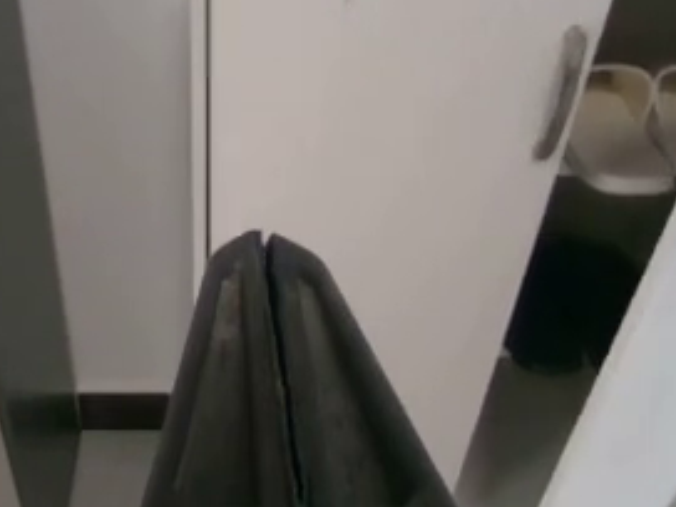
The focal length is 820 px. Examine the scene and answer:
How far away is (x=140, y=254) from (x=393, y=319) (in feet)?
1.355

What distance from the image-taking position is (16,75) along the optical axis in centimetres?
78.3

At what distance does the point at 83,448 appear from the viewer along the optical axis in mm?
1130

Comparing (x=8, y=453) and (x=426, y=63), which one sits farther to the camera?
(x=8, y=453)

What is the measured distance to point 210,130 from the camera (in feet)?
1.916

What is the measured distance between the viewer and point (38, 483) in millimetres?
869

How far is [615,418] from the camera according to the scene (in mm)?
676

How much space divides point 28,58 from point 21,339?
0.296 meters

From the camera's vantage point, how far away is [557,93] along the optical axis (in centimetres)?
60.3

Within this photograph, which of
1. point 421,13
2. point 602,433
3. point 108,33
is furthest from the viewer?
point 108,33

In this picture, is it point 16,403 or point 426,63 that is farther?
point 16,403

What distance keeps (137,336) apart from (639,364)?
66.1 centimetres

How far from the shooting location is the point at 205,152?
0.595 m

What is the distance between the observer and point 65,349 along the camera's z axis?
3.432 ft

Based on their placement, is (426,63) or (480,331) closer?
(426,63)

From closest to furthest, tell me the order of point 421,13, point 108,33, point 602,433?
point 421,13 → point 602,433 → point 108,33

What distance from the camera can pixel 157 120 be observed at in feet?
2.944

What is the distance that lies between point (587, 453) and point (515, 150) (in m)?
0.251

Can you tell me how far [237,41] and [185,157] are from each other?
40.1 centimetres

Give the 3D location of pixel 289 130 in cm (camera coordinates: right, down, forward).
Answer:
(-3.8, -8.7, 59.3)

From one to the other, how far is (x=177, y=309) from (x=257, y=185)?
48.4cm

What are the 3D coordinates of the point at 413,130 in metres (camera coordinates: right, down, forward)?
(0.049, -0.087, 0.608)

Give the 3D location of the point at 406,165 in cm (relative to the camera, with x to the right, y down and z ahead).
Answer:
(4.6, -6.4, 62.5)
